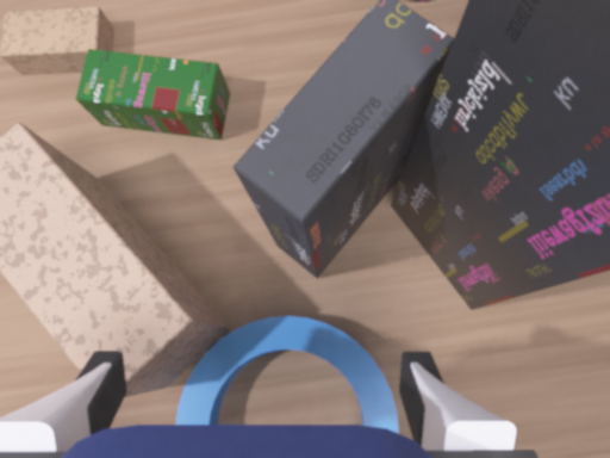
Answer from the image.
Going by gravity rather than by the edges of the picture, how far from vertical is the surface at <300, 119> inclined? 90°
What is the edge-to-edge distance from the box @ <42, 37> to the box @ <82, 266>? 2.7 inches
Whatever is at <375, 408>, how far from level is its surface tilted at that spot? 0°
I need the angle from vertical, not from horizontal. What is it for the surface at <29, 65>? 0°
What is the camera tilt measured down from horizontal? 77°
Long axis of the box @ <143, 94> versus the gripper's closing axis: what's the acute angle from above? 8°
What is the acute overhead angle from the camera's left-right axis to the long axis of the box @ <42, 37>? 1°
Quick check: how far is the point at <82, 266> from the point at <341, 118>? 5.0 inches
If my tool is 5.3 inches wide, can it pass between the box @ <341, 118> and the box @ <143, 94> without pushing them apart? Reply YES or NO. NO
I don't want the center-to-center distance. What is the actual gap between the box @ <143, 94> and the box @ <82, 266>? 1.3 inches
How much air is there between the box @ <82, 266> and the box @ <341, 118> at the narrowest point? 2.0 inches
